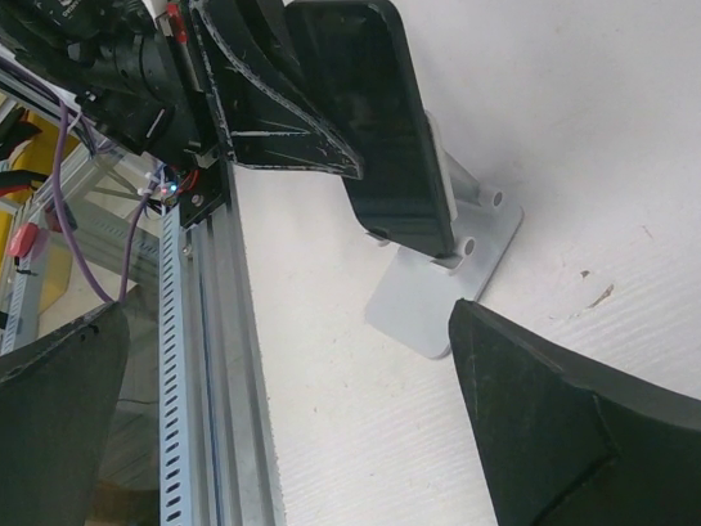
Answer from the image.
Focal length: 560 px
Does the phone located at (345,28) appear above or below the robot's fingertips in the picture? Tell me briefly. In the picture, the phone located at (345,28) is above the robot's fingertips.
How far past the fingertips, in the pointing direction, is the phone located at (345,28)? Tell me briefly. Approximately 15.4 centimeters.
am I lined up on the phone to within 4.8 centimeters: yes
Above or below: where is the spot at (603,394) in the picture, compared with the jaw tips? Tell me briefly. The spot at (603,394) appears below the jaw tips in the picture.
